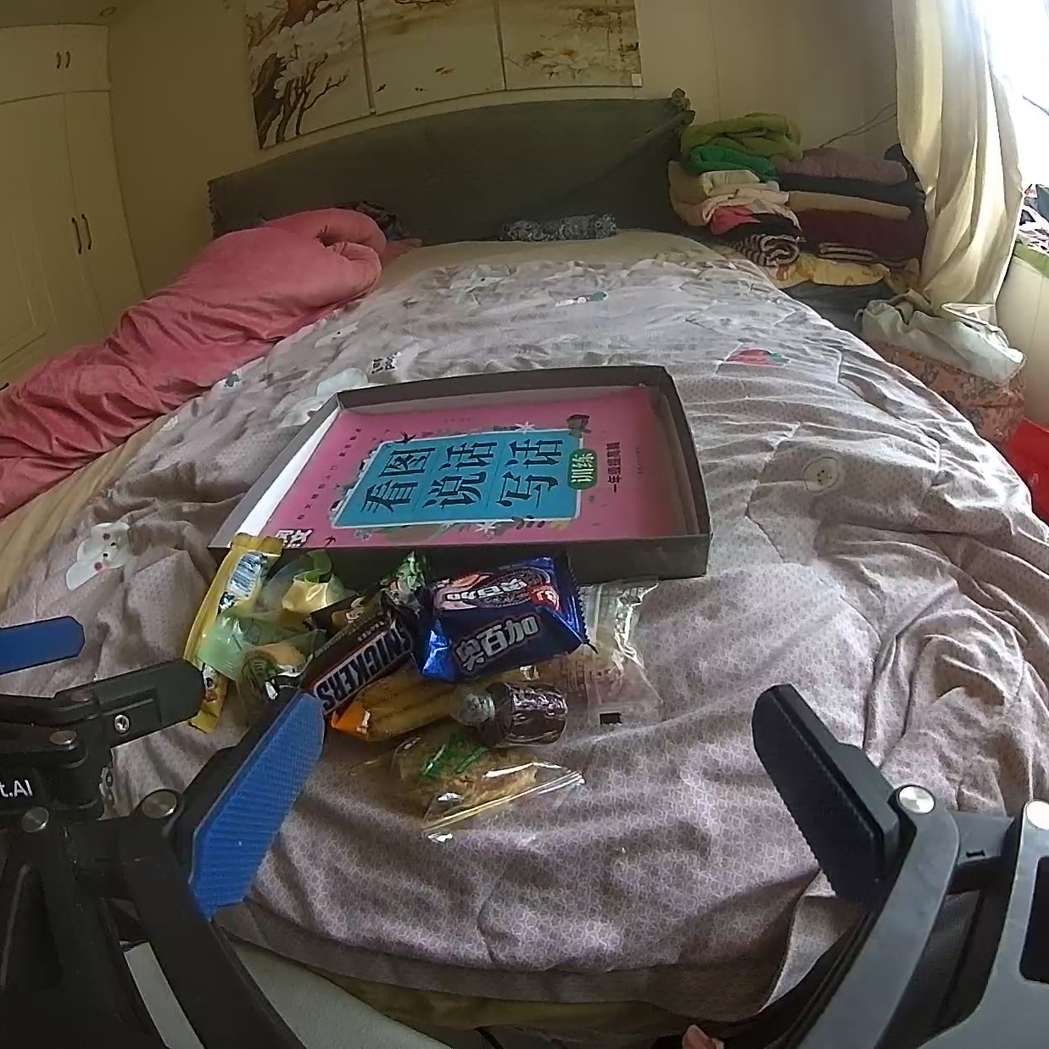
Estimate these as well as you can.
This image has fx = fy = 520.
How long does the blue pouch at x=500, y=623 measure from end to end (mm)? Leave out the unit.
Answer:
69
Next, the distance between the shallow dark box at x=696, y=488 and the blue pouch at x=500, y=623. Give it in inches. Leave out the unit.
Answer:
6.1
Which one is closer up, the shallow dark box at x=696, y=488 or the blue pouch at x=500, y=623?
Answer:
blue pouch
